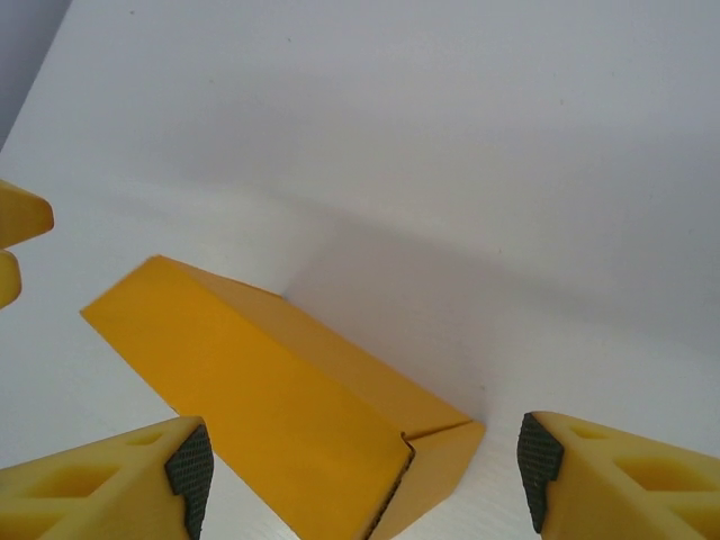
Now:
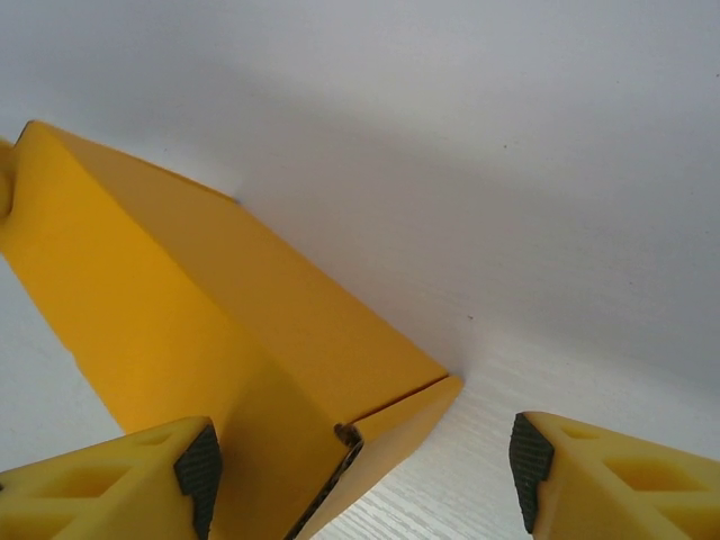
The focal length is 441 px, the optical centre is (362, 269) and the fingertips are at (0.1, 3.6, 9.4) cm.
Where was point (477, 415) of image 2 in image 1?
[495, 471]
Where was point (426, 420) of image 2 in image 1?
[459, 460]
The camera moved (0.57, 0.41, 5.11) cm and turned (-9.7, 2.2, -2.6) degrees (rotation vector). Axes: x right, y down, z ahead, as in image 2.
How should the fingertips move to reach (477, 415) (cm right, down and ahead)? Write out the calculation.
Same point in image 1: (495, 471)
Lens distortion: small
With the camera's turn undone = (495, 471) rotated by (9.7, -2.2, 2.6) degrees = (462, 390)
Disparity in y = 390 − 415 = -25 px
Pixels from centre = 390 − 269 = 121 px
Depth = (focal length × move down − pixels from centre × move ahead) ÷ disparity = (441 × 0.41 − 121 × 5.11) ÷ (-25) = (180.81 − 618.31) ÷ (-25) = -437.5 ÷ (-25) = 17.5 cm
Right of the camera = (x − centre x) × depth ÷ focal length = (477 − 362) × 17.5 ÷ 441 = 4.6 cm
Down from the camera = (y − centre y) × depth ÷ focal length = (415 − 269) × 17.5 ÷ 441 = 5.8 cm
From the fingertips = (right, down, depth) − fingertips = (4.6, 5.8, 17.5) − (0.1, 3.6, 9.4) = (4.5, 2.2, 8.1) cm
Between the fingers? no
